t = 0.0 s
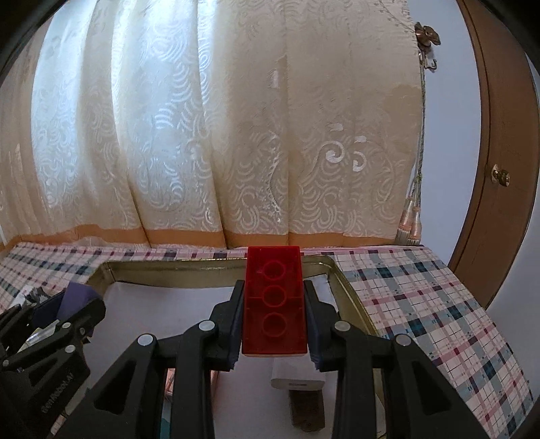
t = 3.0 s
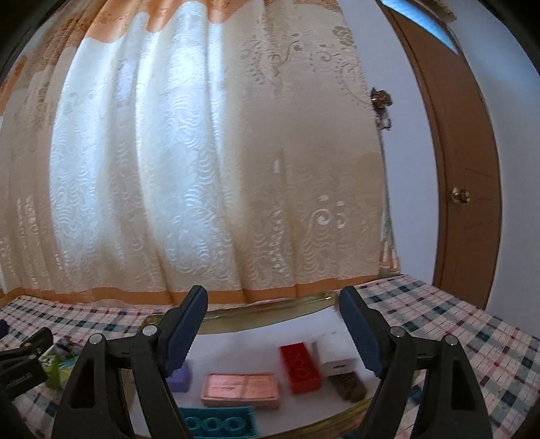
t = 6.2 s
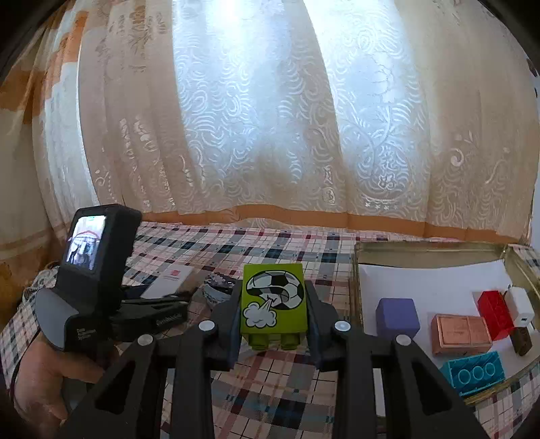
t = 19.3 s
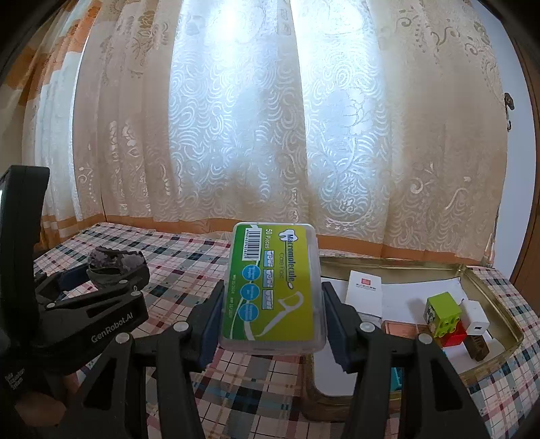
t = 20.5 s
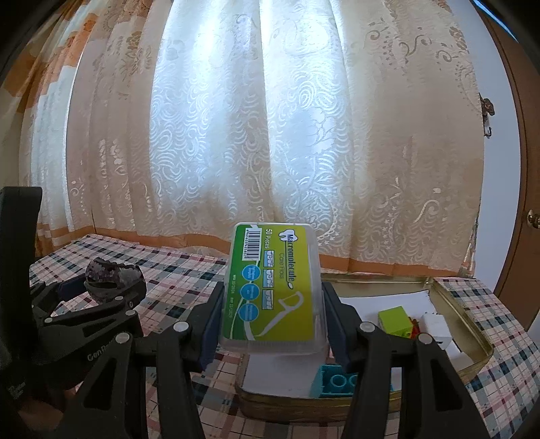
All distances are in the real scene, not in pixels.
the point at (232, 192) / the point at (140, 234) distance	11.1 in
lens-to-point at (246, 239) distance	4.7 in
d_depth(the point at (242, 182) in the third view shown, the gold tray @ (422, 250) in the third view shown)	6.8 in
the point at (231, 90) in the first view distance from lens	8.7 in
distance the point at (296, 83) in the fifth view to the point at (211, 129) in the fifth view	7.6 in
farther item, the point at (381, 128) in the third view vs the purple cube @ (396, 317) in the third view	the point at (381, 128) in the third view
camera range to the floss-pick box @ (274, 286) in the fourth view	4.0 in
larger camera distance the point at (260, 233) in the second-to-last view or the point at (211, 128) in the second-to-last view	the point at (211, 128) in the second-to-last view
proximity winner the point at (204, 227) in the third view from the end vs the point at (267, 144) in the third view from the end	the point at (267, 144) in the third view from the end
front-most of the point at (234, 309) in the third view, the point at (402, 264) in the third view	the point at (234, 309) in the third view
